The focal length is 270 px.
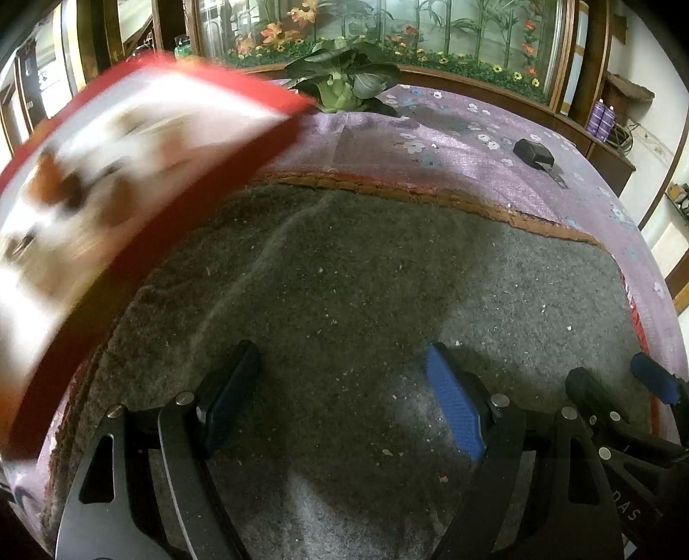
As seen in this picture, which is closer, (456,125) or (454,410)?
(454,410)

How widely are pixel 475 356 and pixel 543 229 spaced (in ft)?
0.448

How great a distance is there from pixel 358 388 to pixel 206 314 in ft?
0.283

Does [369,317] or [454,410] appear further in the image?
[369,317]

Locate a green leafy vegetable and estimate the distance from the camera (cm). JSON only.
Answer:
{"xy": [345, 82], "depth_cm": 27.0}

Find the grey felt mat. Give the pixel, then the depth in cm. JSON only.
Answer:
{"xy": [366, 267], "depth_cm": 15.0}

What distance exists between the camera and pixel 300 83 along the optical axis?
10.61 inches

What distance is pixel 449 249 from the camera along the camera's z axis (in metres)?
0.158

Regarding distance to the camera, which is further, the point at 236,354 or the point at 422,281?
the point at 422,281

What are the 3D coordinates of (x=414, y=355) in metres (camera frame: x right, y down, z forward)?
(0.035, 0.035, 0.119)

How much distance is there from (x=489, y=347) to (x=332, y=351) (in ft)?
0.267

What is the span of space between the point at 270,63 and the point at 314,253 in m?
1.327

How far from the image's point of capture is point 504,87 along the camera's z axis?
82.4cm

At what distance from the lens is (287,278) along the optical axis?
0.469ft

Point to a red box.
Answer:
(129, 181)

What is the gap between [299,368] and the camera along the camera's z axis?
4.49 inches

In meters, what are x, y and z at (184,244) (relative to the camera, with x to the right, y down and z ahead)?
(-0.110, -0.026, 0.161)

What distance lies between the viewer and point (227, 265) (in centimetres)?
14.9

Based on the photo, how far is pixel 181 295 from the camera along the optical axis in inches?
5.35

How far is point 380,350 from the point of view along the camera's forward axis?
0.121 m
